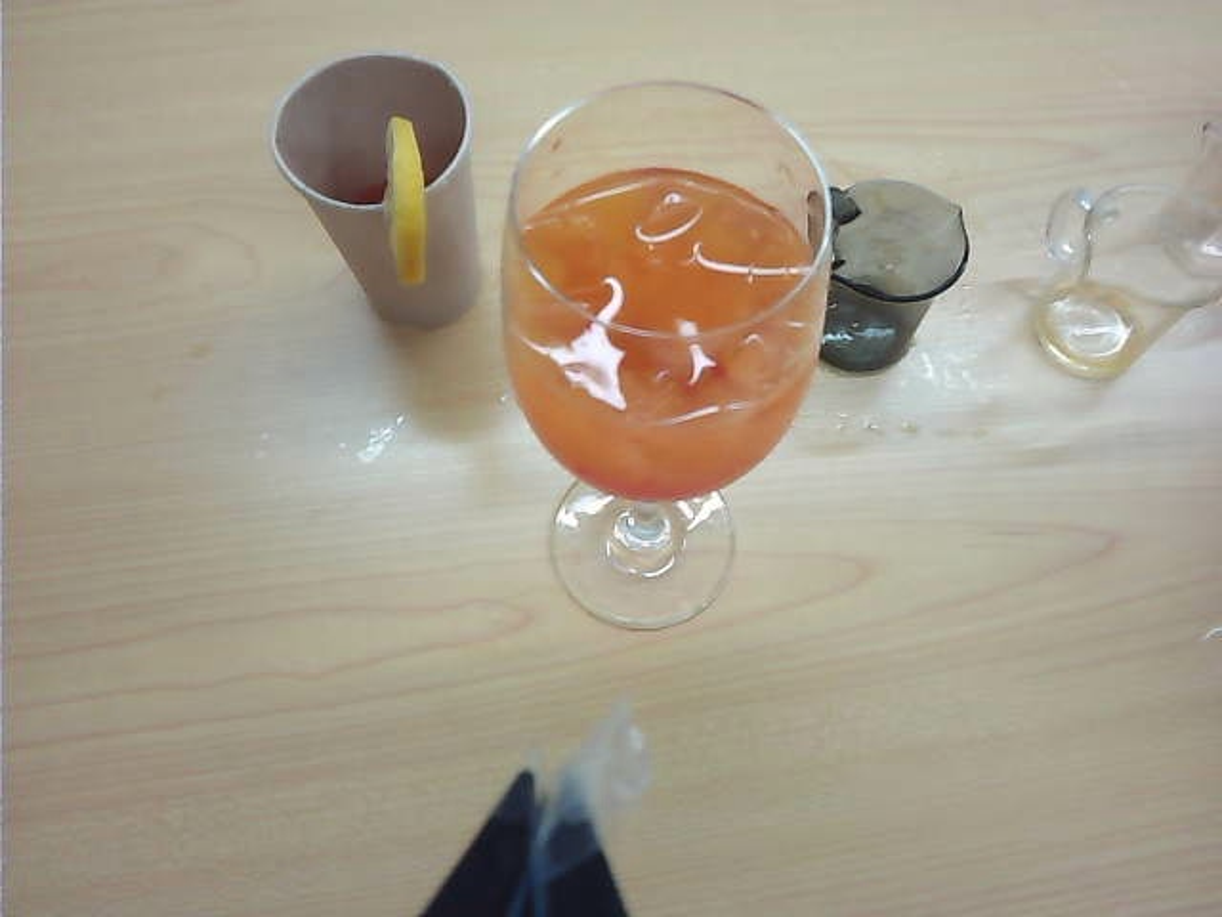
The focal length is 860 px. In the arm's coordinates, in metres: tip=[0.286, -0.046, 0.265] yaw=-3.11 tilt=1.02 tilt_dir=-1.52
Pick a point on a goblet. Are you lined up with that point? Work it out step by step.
Goblet: pixel (659, 346)
Where the gripper would land if lowered straight down: (617, 905)
Offset right in the picture ≈ 0.014 m
Offset up in the picture ≈ 0.091 m
Picture right, in the arm's axes = (cos(yaw), sin(yaw)) = (cos(-3.11), sin(-3.11)) = (-1.000, -0.032)
Picture up, in the arm's axes = (-sin(yaw), cos(yaw)) = (0.032, -1.000)
Move = offset right × picture right + offset up × picture up = 0.014 × (-1.000, -0.032) + 0.091 × (0.032, -1.000) = (-0.011, -0.091) m
Goal = tip + move = (0.286, -0.046) + (-0.011, -0.091) = (0.275, -0.137) m
Length of the move = √((-0.011)² + (-0.091)²) = 0.092 m
Lined up (within 0.02 m)? 0.092 ≥ 0.02, so no
